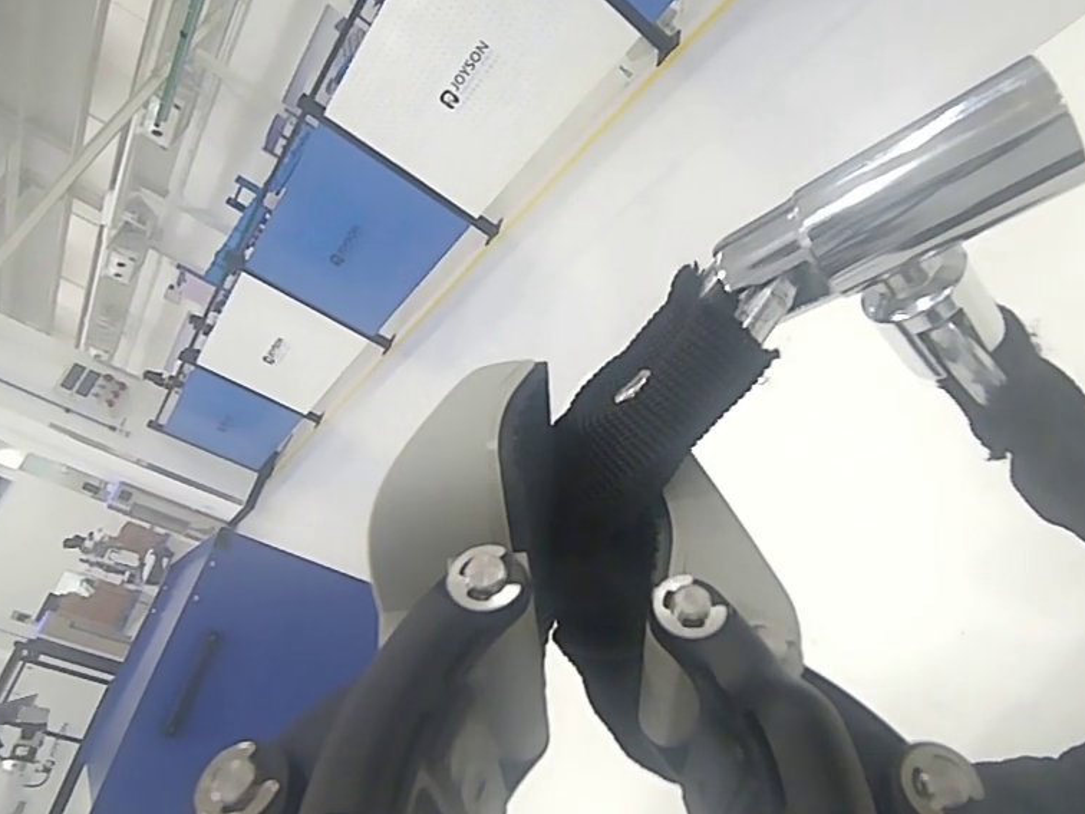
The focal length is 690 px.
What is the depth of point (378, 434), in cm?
408.5
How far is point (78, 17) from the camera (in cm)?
426.9
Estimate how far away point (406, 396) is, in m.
3.973
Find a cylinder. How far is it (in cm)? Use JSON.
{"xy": [1003, 148], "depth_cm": 7.7}
